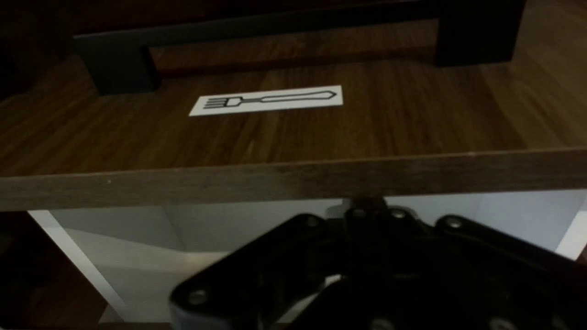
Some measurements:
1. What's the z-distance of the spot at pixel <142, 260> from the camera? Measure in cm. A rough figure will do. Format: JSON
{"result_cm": 26}
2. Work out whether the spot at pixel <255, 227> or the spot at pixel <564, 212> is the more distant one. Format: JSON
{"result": "spot at pixel <255, 227>"}
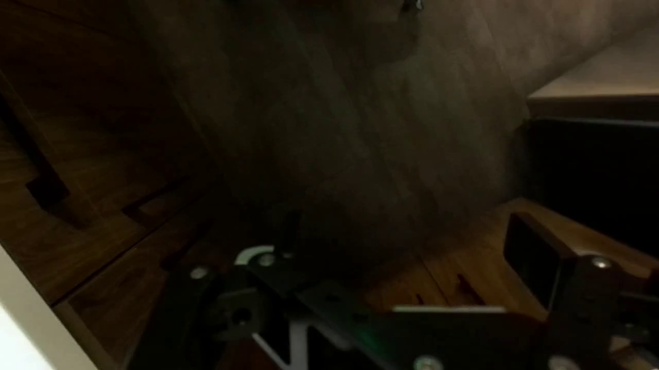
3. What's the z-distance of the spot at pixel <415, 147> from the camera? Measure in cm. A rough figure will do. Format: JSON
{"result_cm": 118}
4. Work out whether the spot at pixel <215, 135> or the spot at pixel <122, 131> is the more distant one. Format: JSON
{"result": "spot at pixel <215, 135>"}
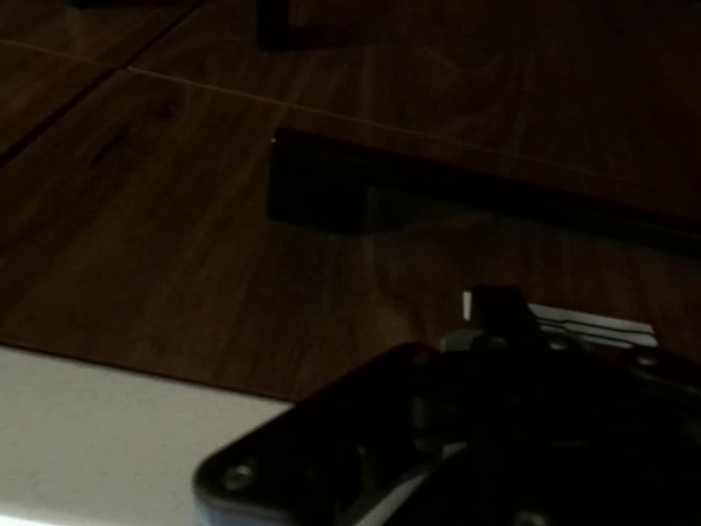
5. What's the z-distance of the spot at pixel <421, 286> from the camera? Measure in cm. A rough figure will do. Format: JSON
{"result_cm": 19}
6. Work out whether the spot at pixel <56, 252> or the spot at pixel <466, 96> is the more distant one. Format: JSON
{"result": "spot at pixel <466, 96>"}
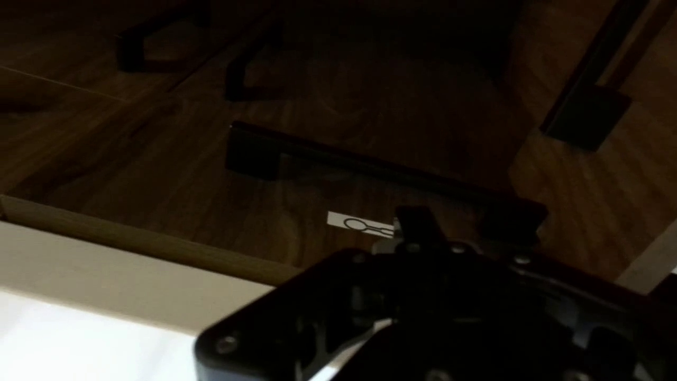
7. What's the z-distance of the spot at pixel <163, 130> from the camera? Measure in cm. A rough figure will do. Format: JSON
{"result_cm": 32}
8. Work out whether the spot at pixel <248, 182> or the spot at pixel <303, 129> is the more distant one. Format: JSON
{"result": "spot at pixel <303, 129>"}
